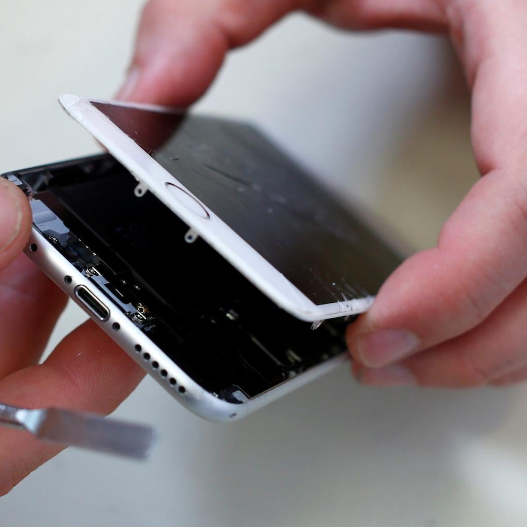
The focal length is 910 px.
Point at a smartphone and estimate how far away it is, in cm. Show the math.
Position in the image: (204, 254)
Endpoints: (39, 165), (344, 343)
Apparent size = sqrt((344 - 39)^2 + (343 - 165)^2) = 353 px
Real size ≈ 7.0 cm
Distance from the camera = focal length * real size / apparent size = 910 * 7.0 / 353 = 18.0 cm
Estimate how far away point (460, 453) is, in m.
0.230
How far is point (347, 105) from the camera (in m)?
0.277
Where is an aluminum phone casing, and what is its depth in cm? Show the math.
Position in the image: (149, 349)
Endpoints: (25, 253), (261, 406)
Apparent size = sqrt((261 - 25)^2 + (406 - 253)^2) = 281 px
Real size ≈ 5.0 cm
Distance from the camera = focal length * real size / apparent size = 910 * 5.0 / 281 = 16.2 cm
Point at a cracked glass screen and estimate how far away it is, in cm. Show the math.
Position in the image: (265, 201)
Endpoints: (93, 103), (379, 285)
Apparent size = sqrt((379 - 93)^2 + (285 - 103)^2) = 339 px
Real size ≈ 7.6 cm
Distance from the camera = focal length * real size / apparent size = 910 * 7.6 / 339 = 20.4 cm
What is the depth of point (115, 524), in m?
0.214
